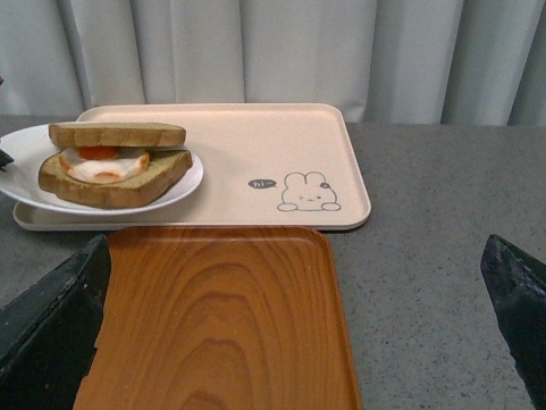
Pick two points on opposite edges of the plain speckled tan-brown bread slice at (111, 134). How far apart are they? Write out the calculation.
Real size ≈ 14.1 cm
Opposite edges: (49, 135), (185, 133)
Size in the image = √((185 - 49)² + (135 - 133)²) = 136 px
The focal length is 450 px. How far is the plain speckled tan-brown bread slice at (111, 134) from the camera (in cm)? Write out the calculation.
Depth = focal length × real size / size in the image = 450 × 14.1 / 136 = 46.7 cm
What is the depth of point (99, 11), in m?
0.588
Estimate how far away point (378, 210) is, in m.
0.483
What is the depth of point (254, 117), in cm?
65.9
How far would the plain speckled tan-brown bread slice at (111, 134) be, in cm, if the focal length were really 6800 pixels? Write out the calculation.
Depth = focal length × real size / size in the image = 6800 × 14.1 / 136 = 705.0 cm
